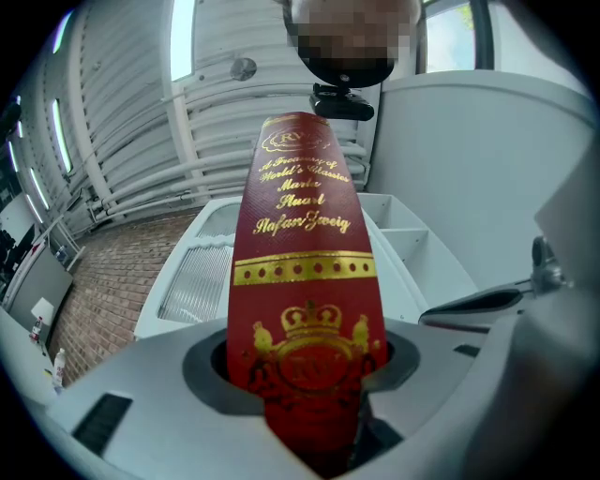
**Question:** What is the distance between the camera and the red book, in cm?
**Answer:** 6 cm

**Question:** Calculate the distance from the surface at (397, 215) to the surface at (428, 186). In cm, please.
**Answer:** 41 cm

